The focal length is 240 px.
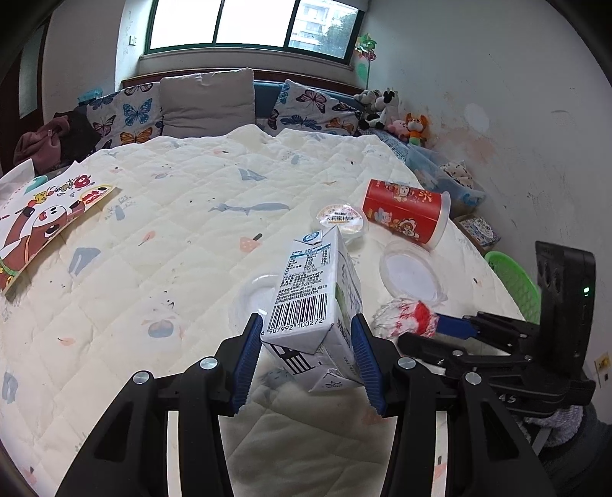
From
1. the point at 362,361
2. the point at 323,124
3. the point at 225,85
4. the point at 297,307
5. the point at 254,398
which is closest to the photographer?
the point at 362,361

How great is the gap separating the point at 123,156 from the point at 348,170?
1.551ft

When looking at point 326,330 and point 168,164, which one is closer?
point 326,330

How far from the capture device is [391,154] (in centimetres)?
55.5

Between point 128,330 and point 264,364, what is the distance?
0.12 metres

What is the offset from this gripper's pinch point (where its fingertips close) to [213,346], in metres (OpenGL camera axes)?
(-0.073, -0.035, -0.040)

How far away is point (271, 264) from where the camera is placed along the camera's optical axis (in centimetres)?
24.0

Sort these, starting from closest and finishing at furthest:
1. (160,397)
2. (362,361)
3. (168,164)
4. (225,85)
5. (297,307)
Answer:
(160,397) → (362,361) → (297,307) → (168,164) → (225,85)

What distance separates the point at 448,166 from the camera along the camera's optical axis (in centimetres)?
96.3

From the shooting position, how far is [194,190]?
30.1 centimetres

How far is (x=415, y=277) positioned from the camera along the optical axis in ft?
0.90

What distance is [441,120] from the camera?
1102 millimetres

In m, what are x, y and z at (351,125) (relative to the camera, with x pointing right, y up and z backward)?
(0.328, 0.947, -1.439)

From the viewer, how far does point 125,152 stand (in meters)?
0.35

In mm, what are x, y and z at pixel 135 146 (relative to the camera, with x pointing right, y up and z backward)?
(-377, 254, -377)

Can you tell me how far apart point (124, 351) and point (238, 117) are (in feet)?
4.75

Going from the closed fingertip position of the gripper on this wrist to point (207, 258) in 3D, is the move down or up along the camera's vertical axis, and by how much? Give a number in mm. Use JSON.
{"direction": "up", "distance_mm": 37}

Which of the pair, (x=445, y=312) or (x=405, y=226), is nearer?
(x=445, y=312)

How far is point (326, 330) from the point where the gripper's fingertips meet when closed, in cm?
3.0

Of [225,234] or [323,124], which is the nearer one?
[225,234]

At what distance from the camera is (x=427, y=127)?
122.0 cm

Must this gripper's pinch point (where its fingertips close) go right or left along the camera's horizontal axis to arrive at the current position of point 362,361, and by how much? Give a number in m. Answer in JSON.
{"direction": "right", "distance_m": 0.026}

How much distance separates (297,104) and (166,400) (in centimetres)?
161.6

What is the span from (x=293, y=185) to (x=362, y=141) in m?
0.35

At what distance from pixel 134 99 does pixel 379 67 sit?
189.0cm

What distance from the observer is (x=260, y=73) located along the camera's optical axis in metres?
1.36

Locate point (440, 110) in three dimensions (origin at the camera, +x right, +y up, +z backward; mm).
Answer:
(856, 949, -1080)
